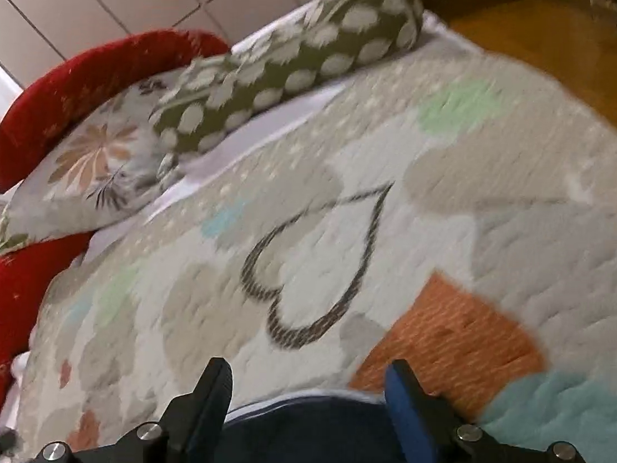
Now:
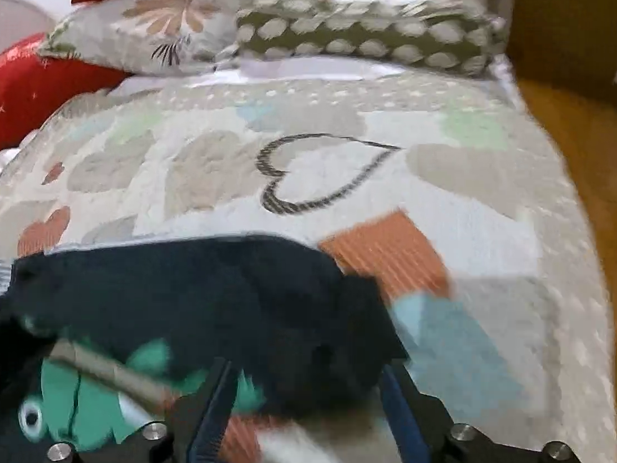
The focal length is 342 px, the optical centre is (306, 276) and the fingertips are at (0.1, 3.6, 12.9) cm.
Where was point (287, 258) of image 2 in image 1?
[331, 421]
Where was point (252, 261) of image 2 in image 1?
[292, 445]
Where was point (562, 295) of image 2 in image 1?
out of view
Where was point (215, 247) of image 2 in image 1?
[251, 443]
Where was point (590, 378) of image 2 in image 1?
out of view
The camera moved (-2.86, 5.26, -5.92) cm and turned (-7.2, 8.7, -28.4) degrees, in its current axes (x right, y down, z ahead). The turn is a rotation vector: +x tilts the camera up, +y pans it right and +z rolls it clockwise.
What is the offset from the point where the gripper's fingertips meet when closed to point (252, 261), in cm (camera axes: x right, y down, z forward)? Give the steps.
In image 1: (292, 445)
Lens distortion: too large to triangulate
Depth by eye ≈ 22.0 cm
Right of the camera = (x - centre x) × depth / focal length = (252 - 306) × 22.0 / 342 = -3.5 cm
Down from the camera = (y - centre y) × depth / focal length = (261 - 276) × 22.0 / 342 = -1.0 cm
From the fingertips = (right, down, depth) - fingertips = (-3.5, -1.0, 22.0) - (0.1, 3.6, 12.9) = (-3.6, -4.6, 9.1) cm
If I closed now, would that point be between the fingertips? no
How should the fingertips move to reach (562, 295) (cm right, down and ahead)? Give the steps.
In image 1: out of view, so can't triangulate
Depth by eye ≈ 19.1 cm
Right of the camera ≈ 18.1 cm
Down from the camera ≈ 1.3 cm
From the fingertips = (right, down, depth) - fingertips = (18.1, 1.3, 19.1) - (0.1, 3.6, 12.9) = (18.0, -2.3, 6.2) cm
If I closed now, would that point be between the fingertips? no
